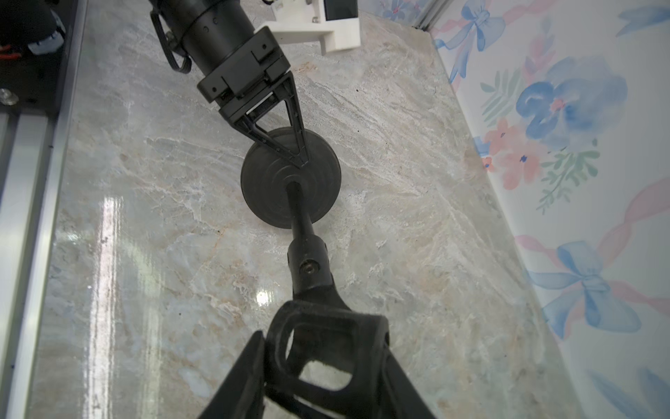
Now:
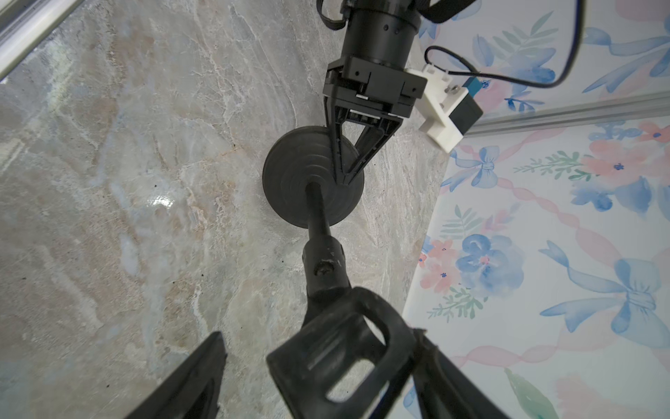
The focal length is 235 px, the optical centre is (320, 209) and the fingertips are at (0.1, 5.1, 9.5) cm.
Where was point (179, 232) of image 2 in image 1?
[222, 334]
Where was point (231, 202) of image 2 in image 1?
[248, 275]
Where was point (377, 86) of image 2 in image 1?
[237, 78]
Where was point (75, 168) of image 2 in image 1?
[117, 348]
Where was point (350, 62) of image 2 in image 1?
[203, 87]
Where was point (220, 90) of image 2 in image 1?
[179, 202]
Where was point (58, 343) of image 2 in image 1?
out of view
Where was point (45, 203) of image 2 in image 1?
[114, 389]
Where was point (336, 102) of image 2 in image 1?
[232, 120]
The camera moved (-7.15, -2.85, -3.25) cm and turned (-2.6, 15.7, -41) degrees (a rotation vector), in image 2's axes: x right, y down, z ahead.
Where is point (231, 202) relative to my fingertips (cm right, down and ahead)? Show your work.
Same point in image 1: (248, 275)
Lens distortion: small
Corrected for the turn = (248, 275) rotated by (2.6, -15.7, 41) degrees = (148, 177)
Shift in x = 148 - 231 = -83 px
Pixels from centre = 148 - 320 = -172 px
Depth = (focal length * move right - pixels from centre * move ahead) / shift = (235 * (-7.15) - (-172) * (-3.25)) / (-83) = (-1680.25 - 559) / (-83) = -2239.25 / (-83) = 27.0 cm
Right of the camera = (x - centre x) * depth / focal length = (231 - 320) * 27.0 / 235 = -10.2 cm
Down from the camera = (y - centre y) * depth / focal length = (202 - 209) * 27.0 / 235 = -0.8 cm
Offset = (right, down, depth) - fingertips = (-10.2, -0.8, 27.0) - (0.1, 5.1, 9.5) = (-10.3, -5.9, 17.5) cm
Between the fingers? no
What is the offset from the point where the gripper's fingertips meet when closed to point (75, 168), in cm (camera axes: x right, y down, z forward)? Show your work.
Same point in image 1: (117, 348)
Lens distortion: small
Corrected for the turn = (117, 348) rotated by (2.6, -15.7, 41) degrees = (-94, 128)
Shift in x = -94 - 75 = -169 px
Pixels from centre = -94 - 320 = -414 px
Depth = (focal length * move right - pixels from centre * move ahead) / shift = (235 * (-7.15) - (-414) * (-3.25)) / (-169) = (-1680.25 - 1345.5) / (-169) = -3025.75 / (-169) = 17.9 cm
Right of the camera ≈ -18.7 cm
Down from the camera ≈ -2.9 cm
Offset = (right, down, depth) - fingertips = (-18.7, -2.9, 17.9) - (0.1, 5.1, 9.5) = (-18.8, -8.0, 8.4) cm
Between the fingers? no
